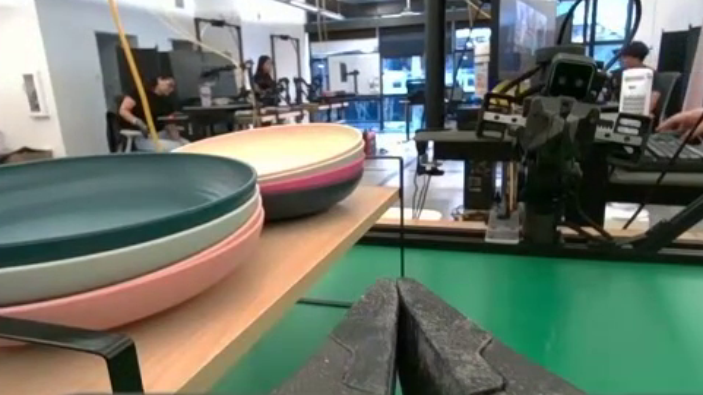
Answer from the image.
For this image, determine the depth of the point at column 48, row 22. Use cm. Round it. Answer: Estimated at 526 cm.
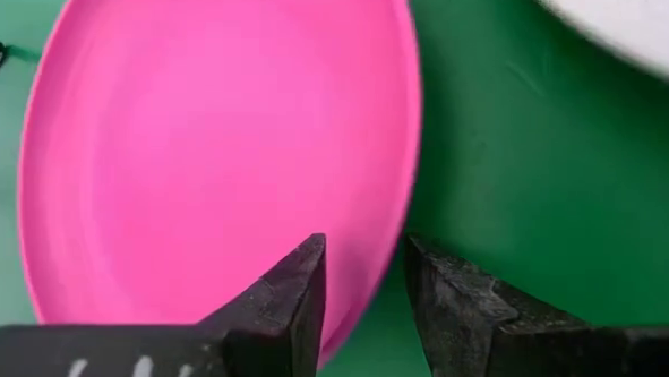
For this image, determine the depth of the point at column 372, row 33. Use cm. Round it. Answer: Estimated at 12 cm.
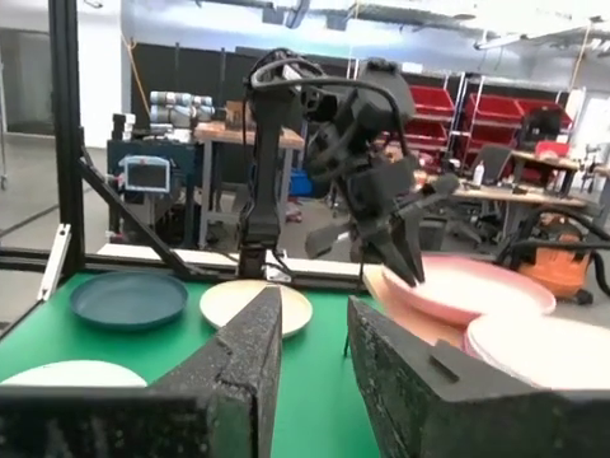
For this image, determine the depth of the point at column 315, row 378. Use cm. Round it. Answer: Estimated at 58 cm.
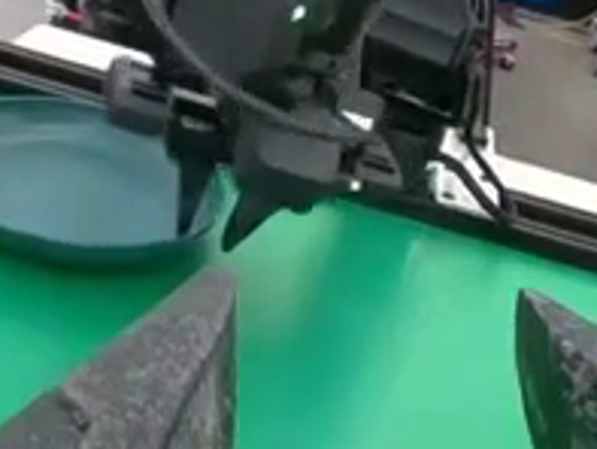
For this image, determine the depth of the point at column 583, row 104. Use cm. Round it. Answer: Estimated at 353 cm.
